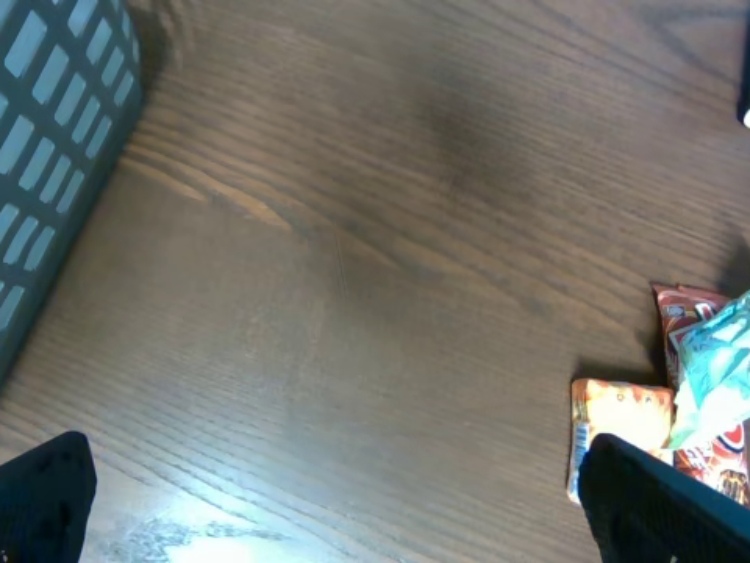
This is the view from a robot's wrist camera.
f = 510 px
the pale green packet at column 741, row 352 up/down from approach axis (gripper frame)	91 mm down
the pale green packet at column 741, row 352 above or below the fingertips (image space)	above
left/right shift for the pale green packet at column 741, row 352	233 mm to the right
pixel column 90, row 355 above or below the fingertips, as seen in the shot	above
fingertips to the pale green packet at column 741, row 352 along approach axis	171 mm
